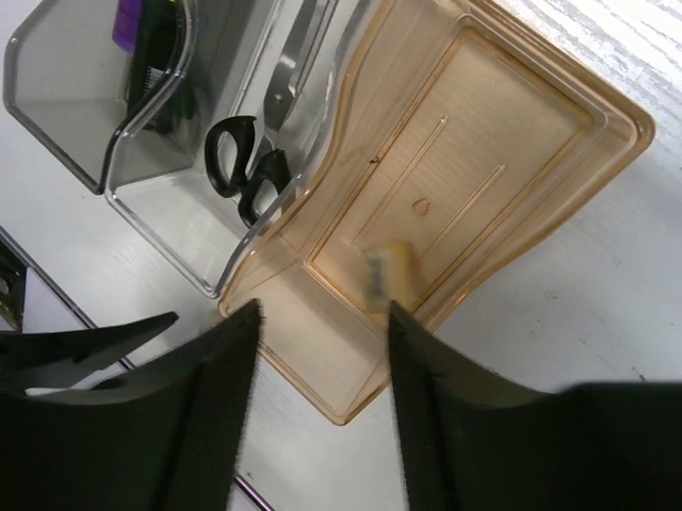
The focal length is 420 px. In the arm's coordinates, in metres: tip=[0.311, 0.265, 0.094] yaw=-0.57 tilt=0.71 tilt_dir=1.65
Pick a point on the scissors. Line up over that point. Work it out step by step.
Scissors: pixel (302, 47)
Where the gripper would land: (399, 249)
Offset right in the picture ≈ -0.025 m
Offset up in the picture ≈ 0.089 m
Picture right, in the arm's axes = (cos(yaw), sin(yaw)) = (cos(-0.57), sin(-0.57)) = (0.842, -0.540)
Picture up, in the arm's axes = (-sin(yaw), cos(yaw)) = (0.540, 0.842)
Move = offset right × picture right + offset up × picture up = -0.025 × (0.842, -0.540) + 0.089 × (0.540, 0.842) = (0.027, 0.088) m
Target = tip + move = (0.311, 0.265) + (0.027, 0.088) = (0.338, 0.353) m
Distance to move = √(0.027² + 0.088²) = 0.092 m
Lined up to begin with (within 0.02 m)? 0.092 ≥ 0.02, so no
